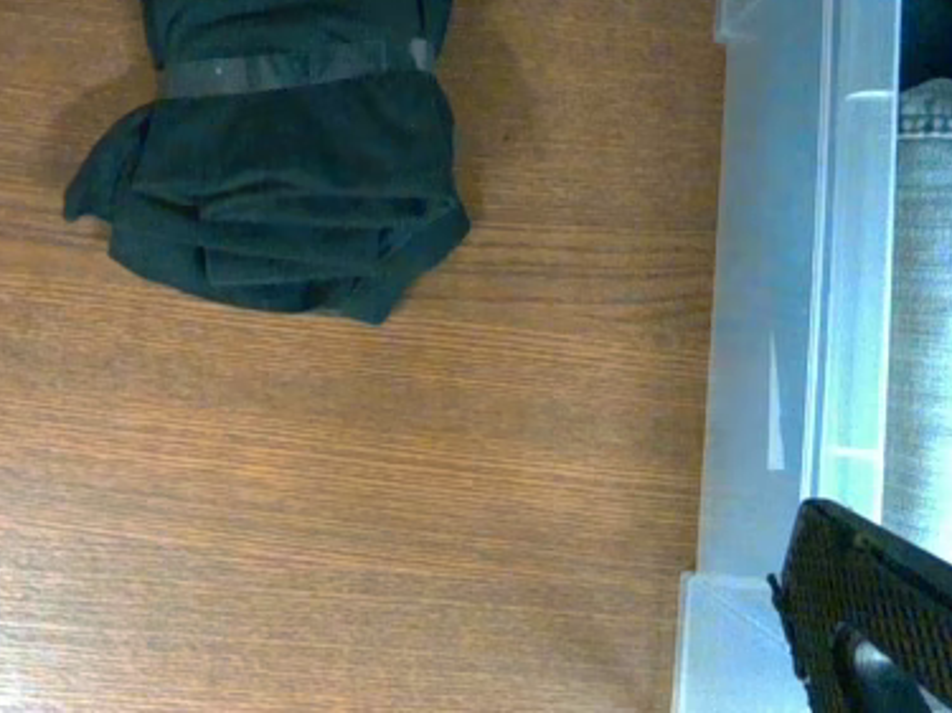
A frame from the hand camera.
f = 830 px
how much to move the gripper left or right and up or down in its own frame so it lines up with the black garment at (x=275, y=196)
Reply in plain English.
The sideways and vertical offset from the gripper's axis to the black garment at (x=275, y=196) is 4.0 centimetres to the left and 3.3 centimetres down.
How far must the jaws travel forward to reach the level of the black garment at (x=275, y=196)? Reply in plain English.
Close to 19.2 centimetres.
